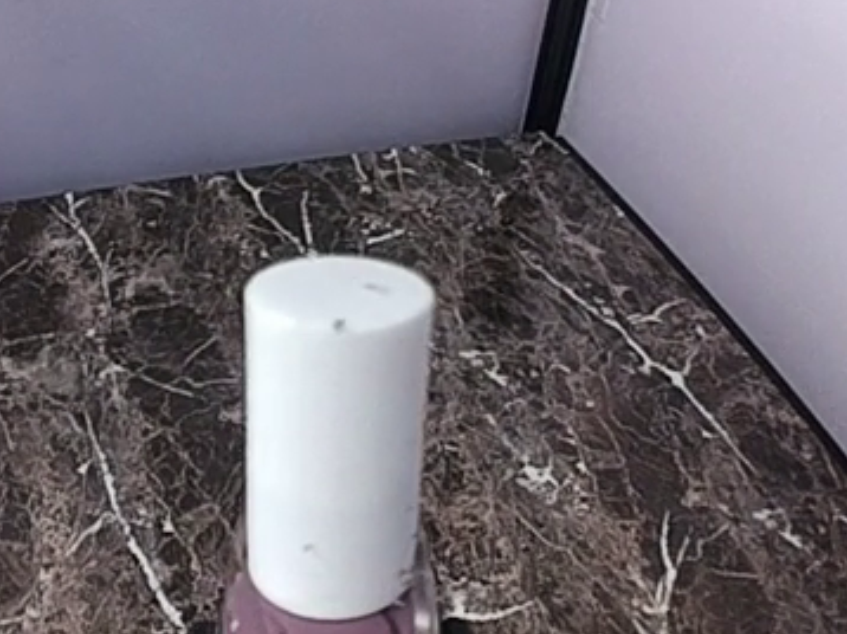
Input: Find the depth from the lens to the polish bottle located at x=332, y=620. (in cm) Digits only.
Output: 6.8
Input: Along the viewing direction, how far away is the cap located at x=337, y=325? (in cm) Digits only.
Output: 5.9
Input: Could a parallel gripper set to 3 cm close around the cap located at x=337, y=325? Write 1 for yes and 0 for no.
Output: 1
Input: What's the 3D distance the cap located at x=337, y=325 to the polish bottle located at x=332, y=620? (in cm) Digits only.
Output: 2.9
